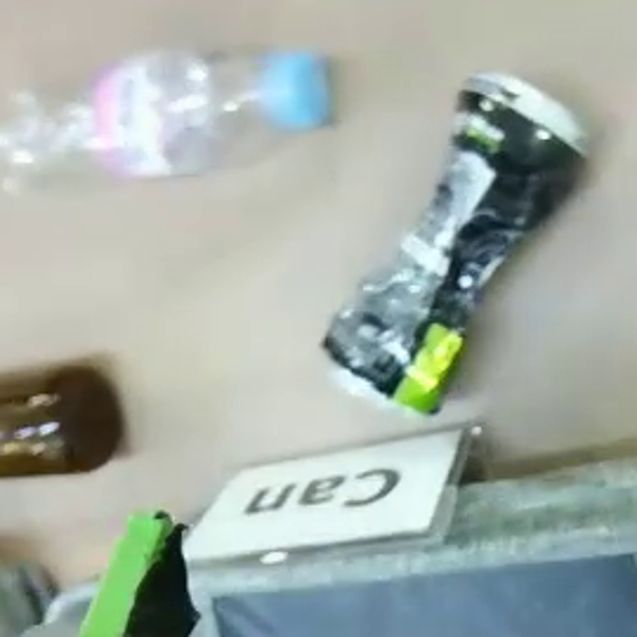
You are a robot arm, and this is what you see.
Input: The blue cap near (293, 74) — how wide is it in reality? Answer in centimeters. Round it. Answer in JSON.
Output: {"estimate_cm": 3}
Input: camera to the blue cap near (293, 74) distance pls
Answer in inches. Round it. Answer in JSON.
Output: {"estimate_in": 13}
